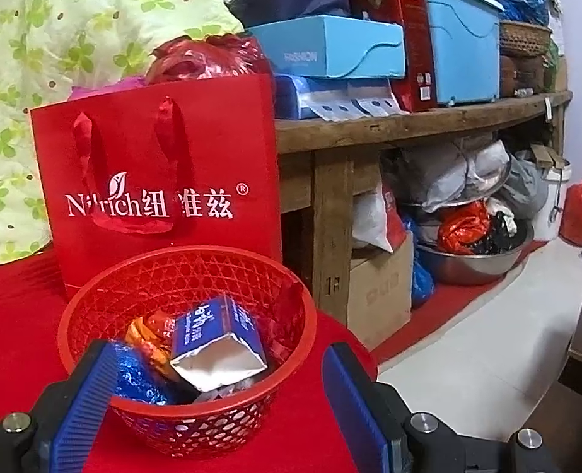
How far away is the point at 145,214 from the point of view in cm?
48.5

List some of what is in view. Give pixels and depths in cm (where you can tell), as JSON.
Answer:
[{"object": "crumpled blue wrapper", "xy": [137, 381], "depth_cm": 30.1}, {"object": "orange wrapper", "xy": [147, 330], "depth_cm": 34.2}, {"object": "red mesh basket", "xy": [186, 427]}, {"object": "blue-and-silver foil packet", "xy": [219, 346], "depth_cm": 27.5}]

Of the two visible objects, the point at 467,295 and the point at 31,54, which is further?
the point at 467,295

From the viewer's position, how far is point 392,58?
2.242ft

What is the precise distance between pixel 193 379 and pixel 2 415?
0.30 m

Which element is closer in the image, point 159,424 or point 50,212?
point 159,424

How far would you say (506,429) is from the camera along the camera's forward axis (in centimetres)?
75.9

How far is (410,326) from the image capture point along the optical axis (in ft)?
3.77

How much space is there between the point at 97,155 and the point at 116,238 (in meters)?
0.12

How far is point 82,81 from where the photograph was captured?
763 mm

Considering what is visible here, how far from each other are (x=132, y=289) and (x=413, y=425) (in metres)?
0.40

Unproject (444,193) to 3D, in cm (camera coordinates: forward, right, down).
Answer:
(110.7, 46.9, -12.7)

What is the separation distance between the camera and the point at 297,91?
2.087 feet

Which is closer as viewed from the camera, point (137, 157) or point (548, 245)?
point (137, 157)

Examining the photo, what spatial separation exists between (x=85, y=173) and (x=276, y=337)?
0.32 meters

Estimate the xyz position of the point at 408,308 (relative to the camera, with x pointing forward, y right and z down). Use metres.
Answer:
(1.148, 0.370, 0.218)

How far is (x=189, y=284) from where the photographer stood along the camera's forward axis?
449 mm

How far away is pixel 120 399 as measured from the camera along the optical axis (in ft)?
0.79
